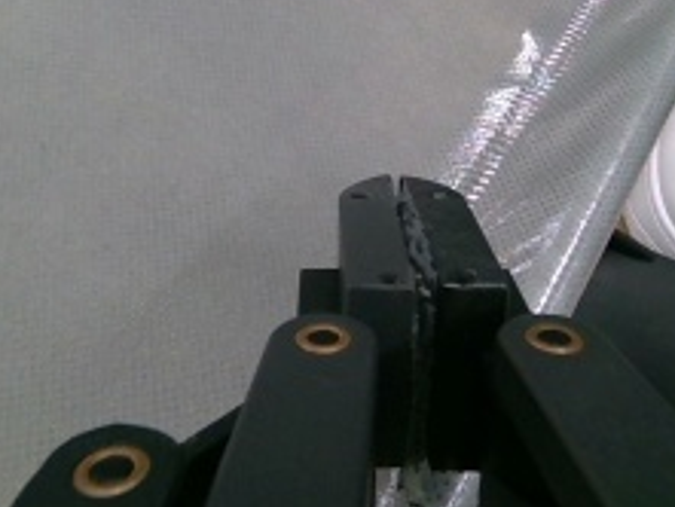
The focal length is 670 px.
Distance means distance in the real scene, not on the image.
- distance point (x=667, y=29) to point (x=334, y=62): 84 millimeters
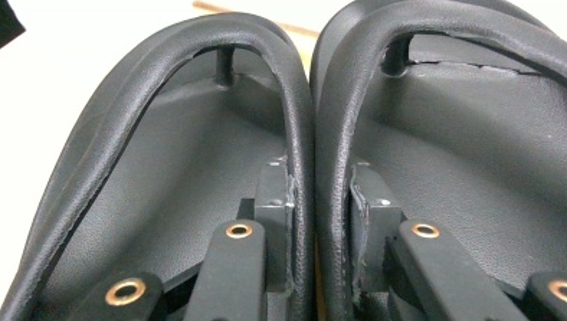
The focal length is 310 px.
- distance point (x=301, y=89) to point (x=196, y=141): 80 millimeters
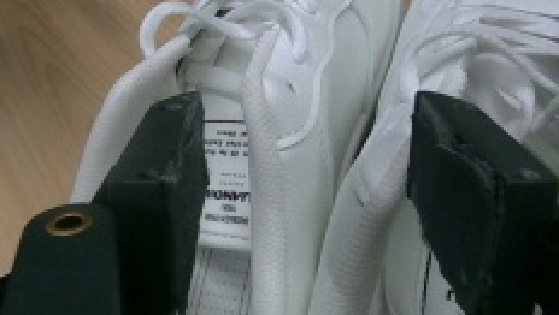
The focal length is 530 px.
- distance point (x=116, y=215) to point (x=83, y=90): 243 millimeters
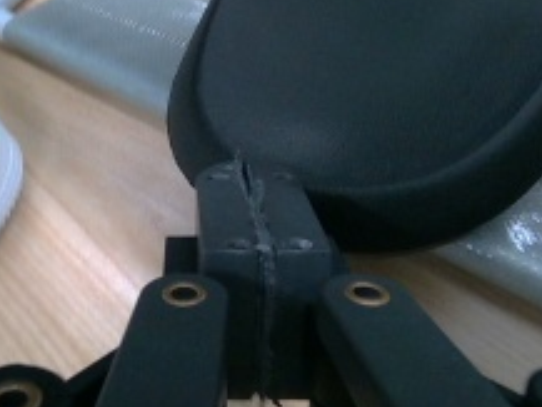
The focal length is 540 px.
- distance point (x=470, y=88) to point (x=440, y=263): 43 millimeters
